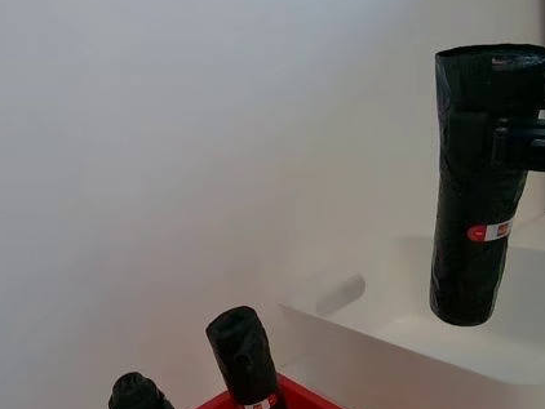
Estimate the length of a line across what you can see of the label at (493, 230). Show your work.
True size ≈ 2.3 cm
Edges: (468, 235), (510, 228)
Size in pixels = √((510 − 468)² + (235 − 228)²) = 43 px
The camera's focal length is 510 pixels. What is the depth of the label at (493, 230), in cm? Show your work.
Distance from the camera = focal length × true size ÷ size in pixels = 510 × 2.3 ÷ 43 = 27.3 cm
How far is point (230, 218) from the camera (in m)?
0.566
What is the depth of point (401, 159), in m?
0.666
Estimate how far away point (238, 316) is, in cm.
41.6
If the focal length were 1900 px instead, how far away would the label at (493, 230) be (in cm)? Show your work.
Distance from the camera = focal length × true size ÷ size in pixels = 1900 × 2.3 ÷ 43 = 101.6 cm
